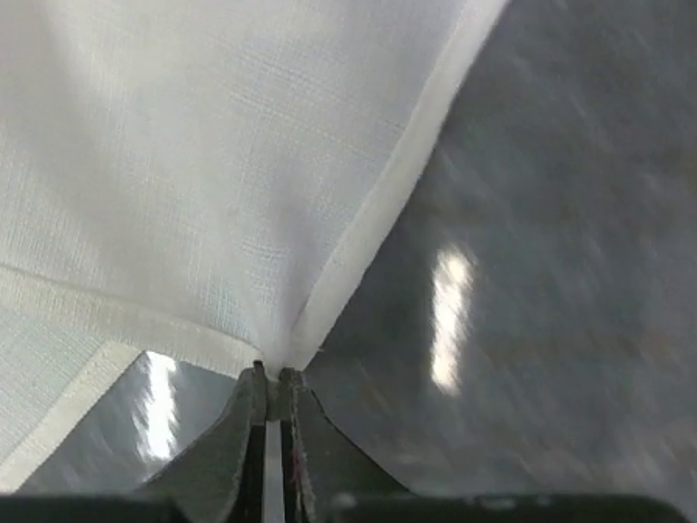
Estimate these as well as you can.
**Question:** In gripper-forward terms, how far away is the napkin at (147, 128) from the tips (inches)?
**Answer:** 2.0 in

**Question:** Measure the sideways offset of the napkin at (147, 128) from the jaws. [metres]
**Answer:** 0.032 m left

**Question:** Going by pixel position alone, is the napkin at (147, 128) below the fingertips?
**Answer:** no

